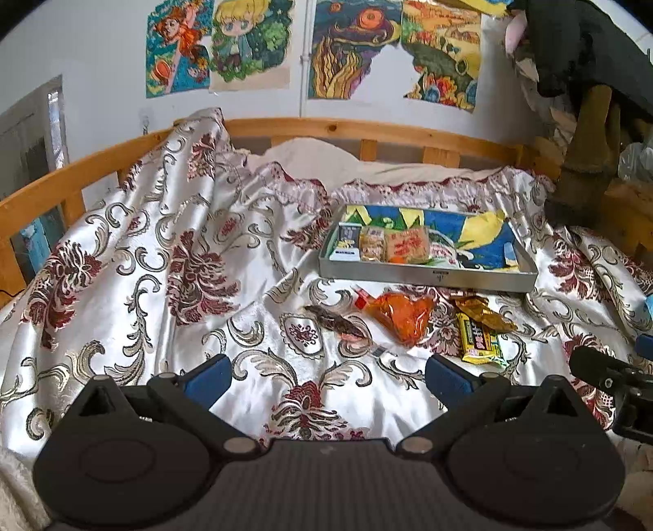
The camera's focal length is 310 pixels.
The z-distance from the camera to the spot at pixel x=115, y=336 is 24.2 centimetres.
Measured in 3D, the distance from the spot at pixel x=260, y=101 to the spot at pixel x=517, y=360 is 91.4 centimetres.
The camera sees the spot at pixel x=336, y=126 at a depth of 77.6 centimetres.
